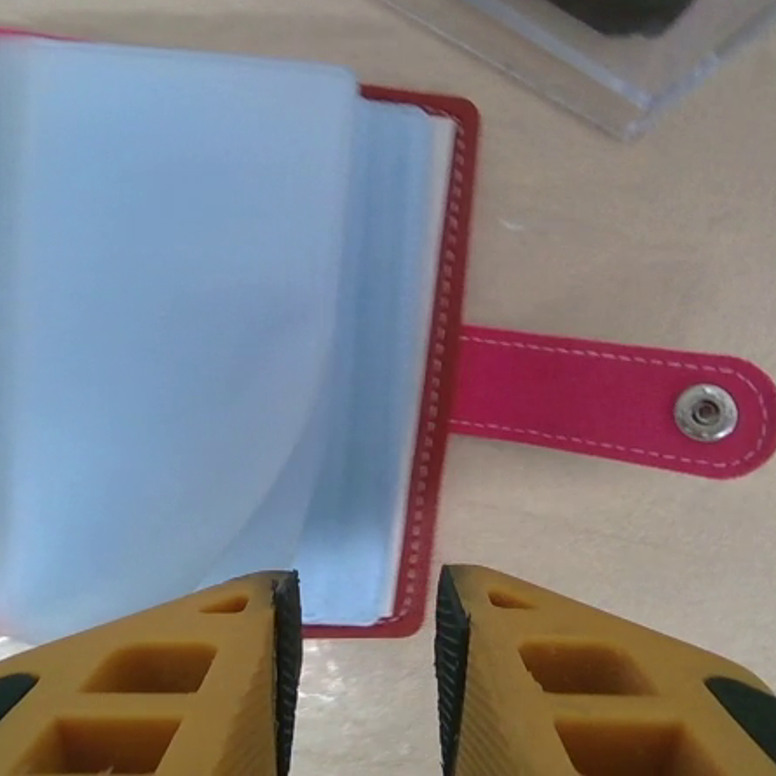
Query: If the wallet at (x=220, y=367) had to be moved to sit on the centre marker, should it go right or left?
Result: right
Query: If the frame stays fixed, which way must the picture move to put the wallet at (x=220, y=367) in the centre, left or right?
Result: right
Query: When the card holder at (x=639, y=405) is dragged toward the photo's centre, which side of it leads, right or left?
Result: left
